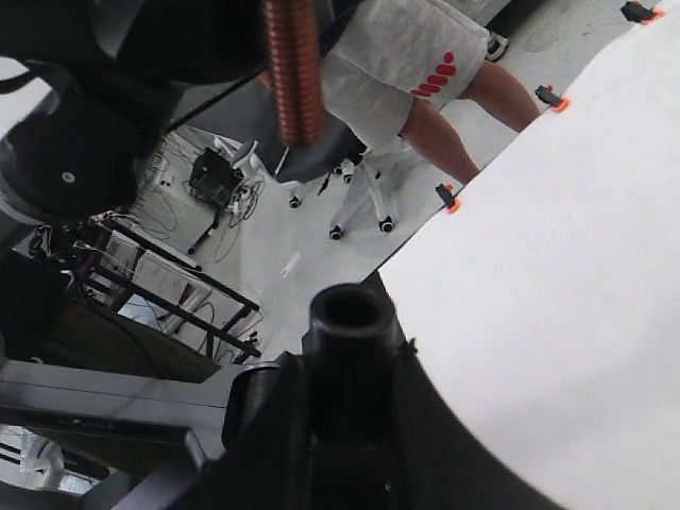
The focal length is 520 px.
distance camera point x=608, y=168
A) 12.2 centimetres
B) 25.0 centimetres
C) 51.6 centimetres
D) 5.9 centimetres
C)
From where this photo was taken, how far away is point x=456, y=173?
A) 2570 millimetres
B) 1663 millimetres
B)
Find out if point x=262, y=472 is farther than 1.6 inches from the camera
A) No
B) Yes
B)
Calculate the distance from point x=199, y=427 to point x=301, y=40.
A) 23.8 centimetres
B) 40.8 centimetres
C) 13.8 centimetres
B)
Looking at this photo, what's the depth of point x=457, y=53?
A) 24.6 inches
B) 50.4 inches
B)
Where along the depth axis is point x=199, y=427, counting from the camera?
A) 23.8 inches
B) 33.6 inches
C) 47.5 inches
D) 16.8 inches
D)
